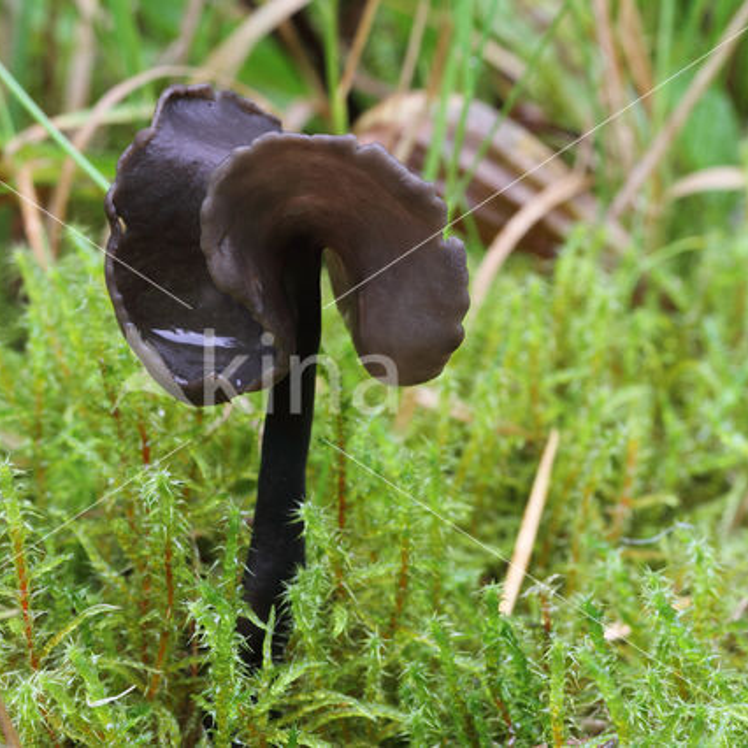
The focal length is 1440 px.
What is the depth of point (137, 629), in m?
0.157
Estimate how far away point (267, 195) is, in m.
0.128
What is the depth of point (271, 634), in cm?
14.9
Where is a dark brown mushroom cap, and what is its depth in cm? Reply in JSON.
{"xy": [172, 248], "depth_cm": 13.8}
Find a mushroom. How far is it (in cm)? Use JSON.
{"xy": [264, 292], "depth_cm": 13.0}
